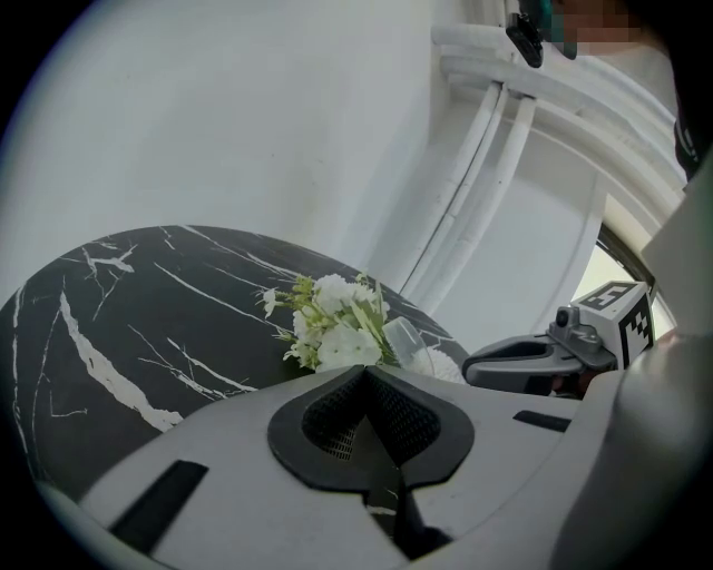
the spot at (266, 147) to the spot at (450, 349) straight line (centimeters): 68.3
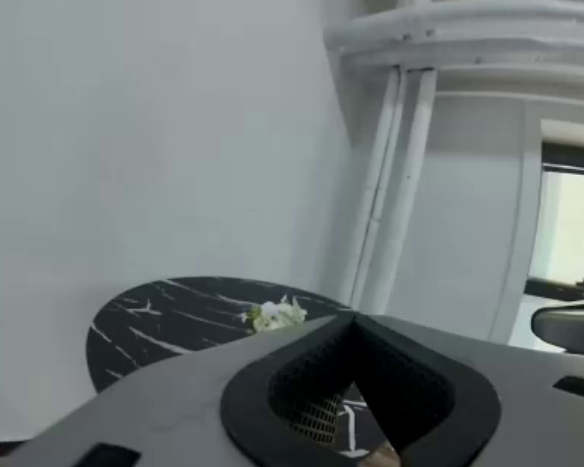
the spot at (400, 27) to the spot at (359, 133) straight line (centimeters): 69.3
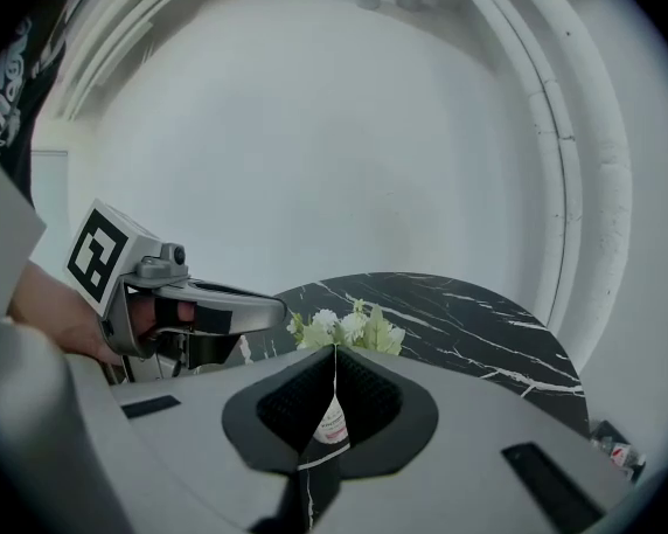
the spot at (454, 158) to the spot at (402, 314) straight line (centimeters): 60.3
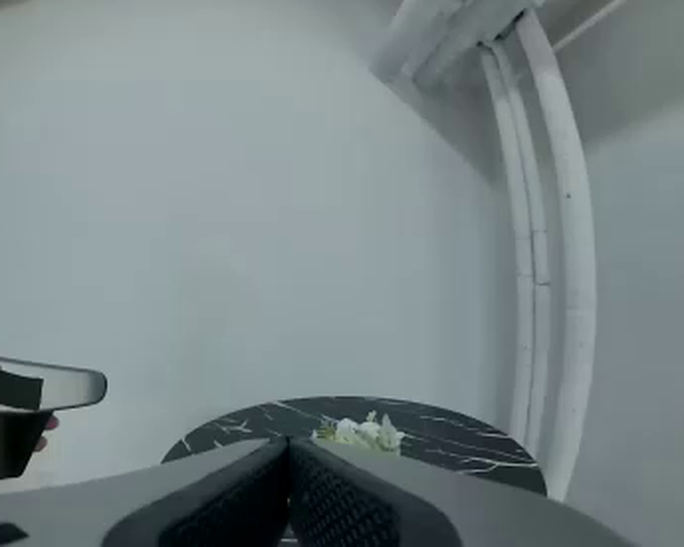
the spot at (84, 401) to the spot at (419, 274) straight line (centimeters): 107.1
